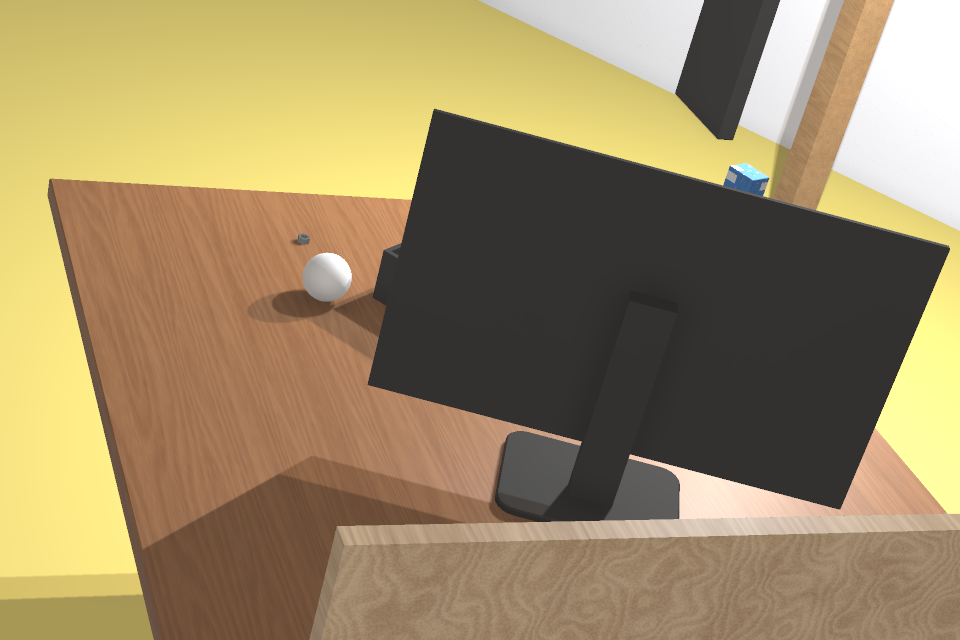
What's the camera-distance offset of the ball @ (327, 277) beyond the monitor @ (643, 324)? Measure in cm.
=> 35 cm.
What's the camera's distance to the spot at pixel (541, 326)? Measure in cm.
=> 193 cm.
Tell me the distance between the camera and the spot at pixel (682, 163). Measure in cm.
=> 464 cm.
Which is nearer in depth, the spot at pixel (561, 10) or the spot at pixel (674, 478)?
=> The spot at pixel (674, 478).
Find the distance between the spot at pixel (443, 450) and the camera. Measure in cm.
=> 204 cm.
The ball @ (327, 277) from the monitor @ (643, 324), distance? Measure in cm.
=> 52 cm.
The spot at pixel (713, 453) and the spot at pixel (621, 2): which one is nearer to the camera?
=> The spot at pixel (713, 453).
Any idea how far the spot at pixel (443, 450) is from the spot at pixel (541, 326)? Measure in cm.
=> 22 cm.
